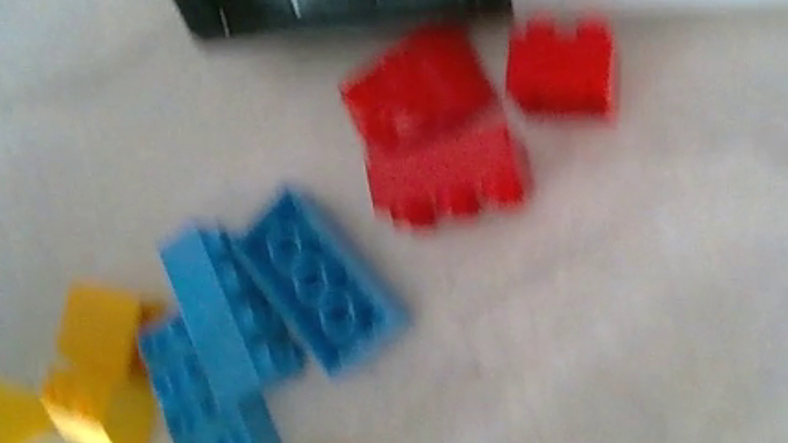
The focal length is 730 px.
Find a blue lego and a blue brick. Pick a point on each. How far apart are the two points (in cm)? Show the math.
Blue lego: pixel (218, 436), depth ≈ 25.9 cm
Blue brick: pixel (336, 305), depth ≈ 25.1 cm
Gap in the image plane ≈ 6.4 cm
Depth gap = 25.9 - 25.1 = 0.8 cm
Total distance = √(gap in the image plane² + depth gap²) = √(6.4² + 0.8²) = 6.4 cm
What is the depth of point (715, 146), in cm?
23.2
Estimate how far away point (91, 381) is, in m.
0.28
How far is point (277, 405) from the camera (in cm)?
27.8
